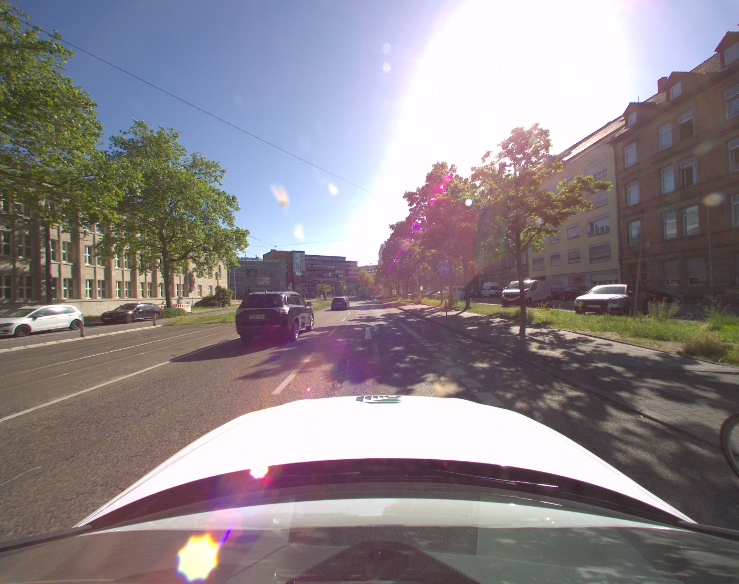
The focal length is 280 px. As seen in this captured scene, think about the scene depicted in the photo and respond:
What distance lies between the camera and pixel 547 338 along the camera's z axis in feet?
26.8

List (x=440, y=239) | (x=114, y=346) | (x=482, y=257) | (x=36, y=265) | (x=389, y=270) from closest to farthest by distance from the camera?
(x=114, y=346) < (x=440, y=239) < (x=36, y=265) < (x=389, y=270) < (x=482, y=257)

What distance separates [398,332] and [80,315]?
2075 cm

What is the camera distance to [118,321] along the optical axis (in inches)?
806

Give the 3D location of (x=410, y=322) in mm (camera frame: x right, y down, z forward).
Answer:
(1995, 1747, 15138)

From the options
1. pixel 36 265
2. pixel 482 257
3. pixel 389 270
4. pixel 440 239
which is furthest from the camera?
pixel 482 257

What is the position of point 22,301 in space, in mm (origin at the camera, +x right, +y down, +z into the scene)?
(-29680, 946, 23294)

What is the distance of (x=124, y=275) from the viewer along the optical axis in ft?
109

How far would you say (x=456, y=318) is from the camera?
48.3 feet

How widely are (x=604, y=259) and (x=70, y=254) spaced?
174 feet

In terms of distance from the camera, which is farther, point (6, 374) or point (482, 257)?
point (482, 257)

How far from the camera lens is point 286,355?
724 centimetres

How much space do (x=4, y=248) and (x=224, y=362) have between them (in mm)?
30815

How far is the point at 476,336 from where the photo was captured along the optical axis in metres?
9.18

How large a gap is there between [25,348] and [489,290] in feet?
150

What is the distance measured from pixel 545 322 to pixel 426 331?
180 inches

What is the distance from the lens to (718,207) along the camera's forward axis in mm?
18653

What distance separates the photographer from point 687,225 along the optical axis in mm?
20660

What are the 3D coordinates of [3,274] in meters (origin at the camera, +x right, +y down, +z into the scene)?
(-29.61, -1.25, 22.05)

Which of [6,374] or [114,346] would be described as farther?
[114,346]

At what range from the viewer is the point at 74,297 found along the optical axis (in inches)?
1081

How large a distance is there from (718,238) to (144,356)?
106ft

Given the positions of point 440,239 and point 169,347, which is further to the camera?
point 440,239
